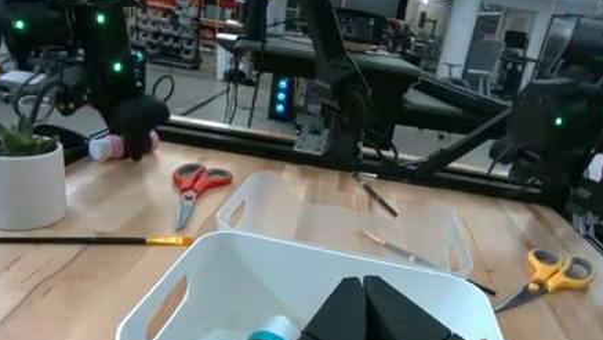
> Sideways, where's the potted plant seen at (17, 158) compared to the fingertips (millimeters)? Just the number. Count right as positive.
-286
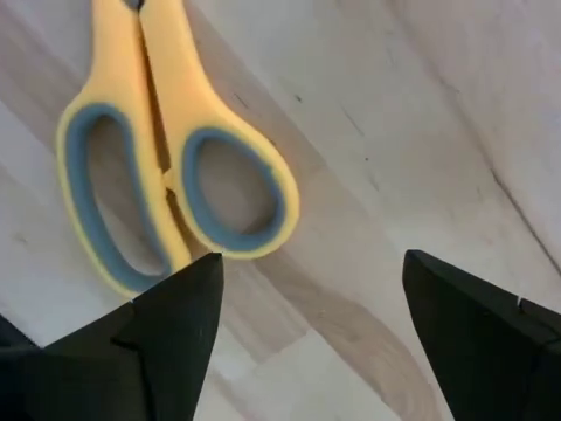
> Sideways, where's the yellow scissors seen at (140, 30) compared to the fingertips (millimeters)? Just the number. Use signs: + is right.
-53
